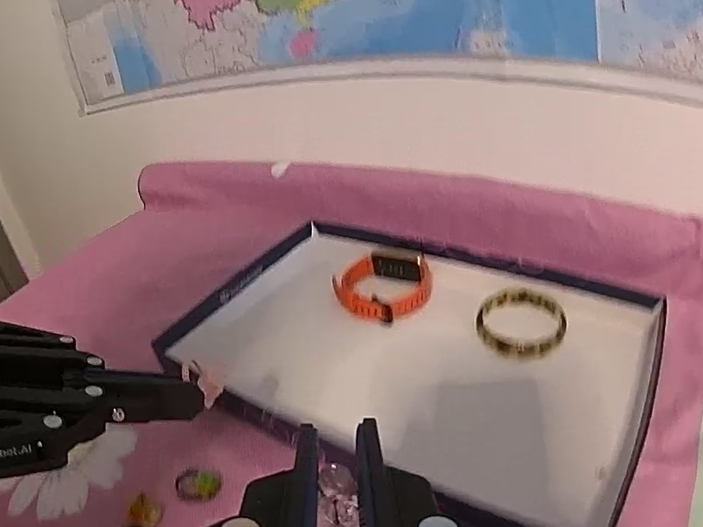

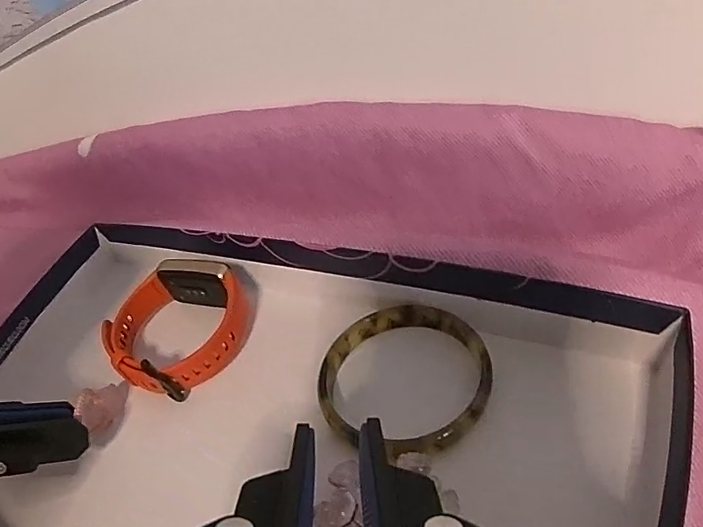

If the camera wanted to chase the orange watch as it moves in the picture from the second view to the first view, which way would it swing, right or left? right
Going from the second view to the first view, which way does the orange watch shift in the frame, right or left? right
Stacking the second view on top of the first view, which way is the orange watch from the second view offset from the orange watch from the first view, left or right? left
